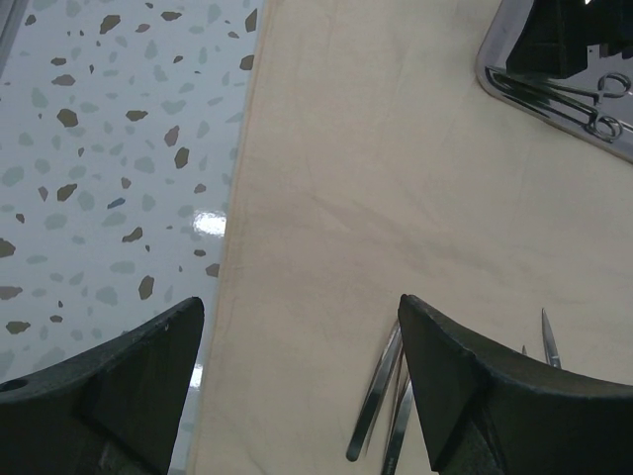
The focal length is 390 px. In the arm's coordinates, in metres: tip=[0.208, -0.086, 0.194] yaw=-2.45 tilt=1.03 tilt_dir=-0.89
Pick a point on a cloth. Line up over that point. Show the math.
Cloth: at (390, 180)
Going straight down, the gripper lands at: (305, 308)
Offset right in the image ~ 0.076 m
Offset up in the image ~ 0.114 m
Image right, in the arm's axes = (cos(yaw), sin(yaw)) = (cos(-2.45), sin(-2.45)) = (-0.770, -0.638)
Image up, in the arm's axes = (-sin(yaw), cos(yaw)) = (0.638, -0.770)
Move = offset right * image right + offset up * image up = 0.076 * (-0.770, -0.638) + 0.114 * (0.638, -0.770) = (0.014, -0.136) m
Goal = tip + move = (0.208, -0.086) + (0.014, -0.136) = (0.222, -0.222) m
Distance to move = sqrt(0.014**2 + (-0.136)**2) = 0.137 m
Lined up before the move (within 0.02 m)? 0.137 >= 0.02, so no
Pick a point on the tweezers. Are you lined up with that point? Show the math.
Tweezers: at (381, 378)
Going straight down, the gripper lands at: (305, 308)
Offset right in the image ~ 0.064 m
Offset up in the image ~ -0.057 m
Image right, in the arm's axes = (cos(yaw), sin(yaw)) = (cos(-2.45), sin(-2.45)) = (-0.770, -0.638)
Image up, in the arm's axes = (-sin(yaw), cos(yaw)) = (0.638, -0.770)
Move = offset right * image right + offset up * image up = 0.064 * (-0.770, -0.638) + (-0.057) * (0.638, -0.770) = (-0.086, 0.003) m
Goal = tip + move = (0.208, -0.086) + (-0.086, 0.003) = (0.122, -0.083) m
Distance to move = sqrt((-0.086)**2 + 0.003**2) = 0.086 m
Lined up (within 0.02 m)? 0.086 >= 0.02, so no
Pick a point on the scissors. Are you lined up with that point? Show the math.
Scissors: at (614, 84)
Going straight down, the gripper lands at: (305, 308)
Offset right in the image ~ 0.301 m
Offset up in the image ~ 0.215 m
Image right, in the arm's axes = (cos(yaw), sin(yaw)) = (cos(-2.45), sin(-2.45)) = (-0.770, -0.638)
Image up, in the arm's axes = (-sin(yaw), cos(yaw)) = (0.638, -0.770)
Move = offset right * image right + offset up * image up = 0.301 * (-0.770, -0.638) + 0.215 * (0.638, -0.770) = (-0.095, -0.358) m
Goal = tip + move = (0.208, -0.086) + (-0.095, -0.358) = (0.113, -0.444) m
Distance to move = sqrt((-0.095)**2 + (-0.358)**2) = 0.370 m
Lined up (within 0.02 m)? 0.370 >= 0.02, so no
